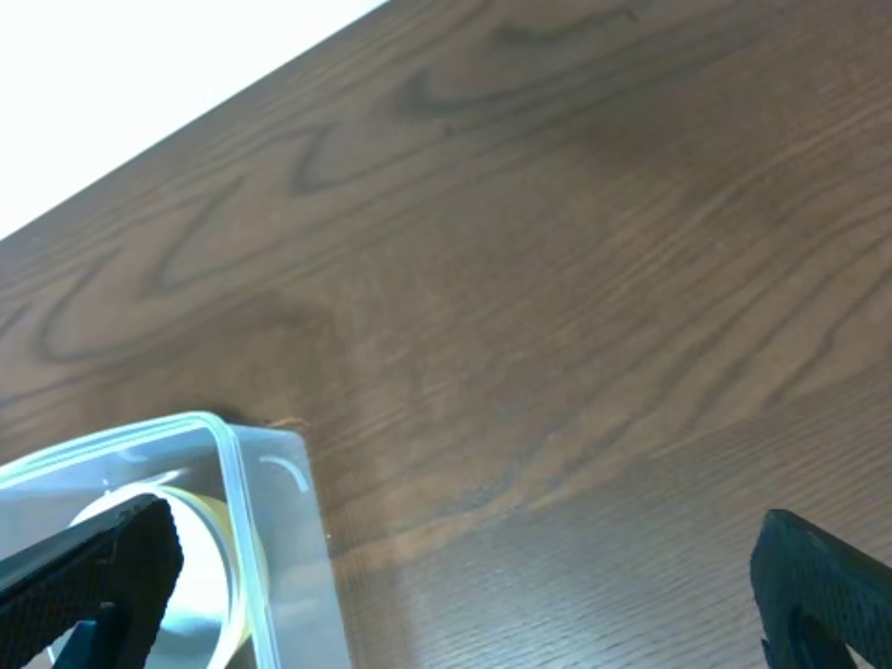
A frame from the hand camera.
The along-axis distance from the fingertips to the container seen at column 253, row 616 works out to 12 cm.
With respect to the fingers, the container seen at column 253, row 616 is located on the left.
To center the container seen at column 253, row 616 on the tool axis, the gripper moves 9 cm left and 15 cm down.
